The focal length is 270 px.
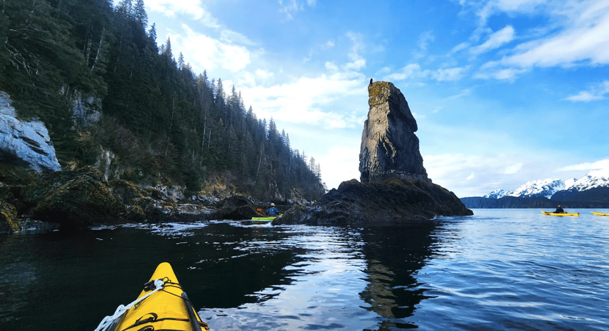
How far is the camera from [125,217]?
21844mm

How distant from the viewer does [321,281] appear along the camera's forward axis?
21.7 ft

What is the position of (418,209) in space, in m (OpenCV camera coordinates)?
(14.76, 5.71, 34.94)

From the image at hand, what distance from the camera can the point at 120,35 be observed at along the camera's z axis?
4522cm

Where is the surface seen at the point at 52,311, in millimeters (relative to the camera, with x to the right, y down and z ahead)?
(-4181, 2430, 4480)

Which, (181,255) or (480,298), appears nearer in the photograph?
(480,298)

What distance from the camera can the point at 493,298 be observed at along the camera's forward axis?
5.31m

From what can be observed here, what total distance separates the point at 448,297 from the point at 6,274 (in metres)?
10.1

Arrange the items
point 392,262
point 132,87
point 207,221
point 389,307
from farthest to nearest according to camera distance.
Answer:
point 132,87
point 207,221
point 392,262
point 389,307

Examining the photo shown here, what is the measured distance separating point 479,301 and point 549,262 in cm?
574

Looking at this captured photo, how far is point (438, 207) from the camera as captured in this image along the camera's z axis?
3919 centimetres

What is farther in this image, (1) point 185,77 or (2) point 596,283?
(1) point 185,77

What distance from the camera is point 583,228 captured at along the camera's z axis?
68.8ft

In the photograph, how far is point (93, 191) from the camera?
54.3 feet

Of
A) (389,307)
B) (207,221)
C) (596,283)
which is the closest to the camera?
(389,307)

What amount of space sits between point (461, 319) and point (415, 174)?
44998 millimetres

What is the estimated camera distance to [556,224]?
26312 millimetres

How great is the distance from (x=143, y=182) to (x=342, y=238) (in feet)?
94.4

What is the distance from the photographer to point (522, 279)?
22.0ft

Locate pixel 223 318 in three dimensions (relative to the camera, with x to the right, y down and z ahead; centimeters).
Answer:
(-130, 245, 432)

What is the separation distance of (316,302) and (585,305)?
4.86 meters

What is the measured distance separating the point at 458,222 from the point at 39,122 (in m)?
36.1

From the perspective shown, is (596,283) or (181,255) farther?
(181,255)
